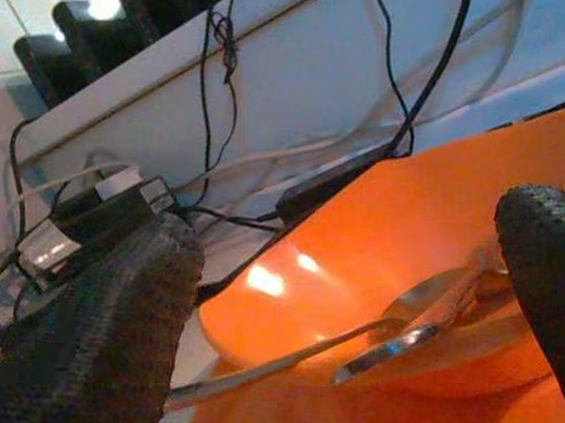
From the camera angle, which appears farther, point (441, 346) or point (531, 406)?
point (531, 406)

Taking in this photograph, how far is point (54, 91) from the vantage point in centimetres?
68.7

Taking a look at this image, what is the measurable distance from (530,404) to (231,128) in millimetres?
467

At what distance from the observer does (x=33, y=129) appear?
0.67m

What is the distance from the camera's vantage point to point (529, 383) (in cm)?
15.9

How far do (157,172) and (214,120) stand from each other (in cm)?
11.4

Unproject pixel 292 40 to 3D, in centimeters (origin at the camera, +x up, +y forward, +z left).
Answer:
(17.3, 50.8, -1.0)

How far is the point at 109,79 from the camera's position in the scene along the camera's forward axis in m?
0.60

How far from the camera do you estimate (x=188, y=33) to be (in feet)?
1.75

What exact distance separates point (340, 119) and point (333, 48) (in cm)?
7.1

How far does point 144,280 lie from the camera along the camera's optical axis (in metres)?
0.08

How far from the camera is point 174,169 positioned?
0.63 meters

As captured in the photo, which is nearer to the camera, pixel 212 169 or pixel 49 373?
pixel 49 373

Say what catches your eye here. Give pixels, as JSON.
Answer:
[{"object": "spoon", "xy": [416, 323]}]

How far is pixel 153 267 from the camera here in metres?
0.09

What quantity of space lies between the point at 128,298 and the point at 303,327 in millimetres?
166

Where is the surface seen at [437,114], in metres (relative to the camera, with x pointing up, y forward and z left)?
(0.097, 0.495, -0.155)

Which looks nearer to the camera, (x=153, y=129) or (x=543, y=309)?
(x=543, y=309)
